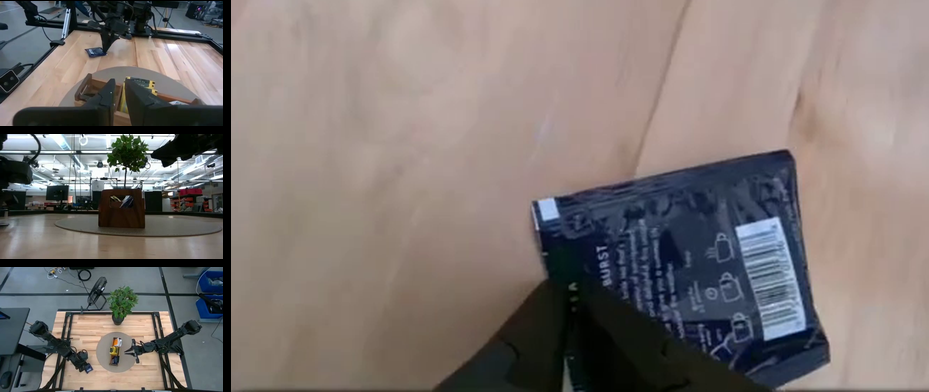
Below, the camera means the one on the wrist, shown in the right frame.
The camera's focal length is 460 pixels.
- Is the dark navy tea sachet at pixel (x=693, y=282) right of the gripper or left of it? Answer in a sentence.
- To line up with the dark navy tea sachet at pixel (x=693, y=282), the gripper must shift right.
